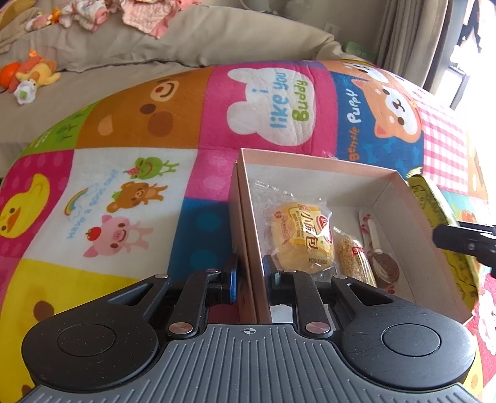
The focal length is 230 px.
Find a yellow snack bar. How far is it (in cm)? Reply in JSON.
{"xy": [302, 238], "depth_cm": 17.1}
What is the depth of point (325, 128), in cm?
31.8
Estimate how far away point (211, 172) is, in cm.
27.2
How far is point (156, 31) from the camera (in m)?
0.69
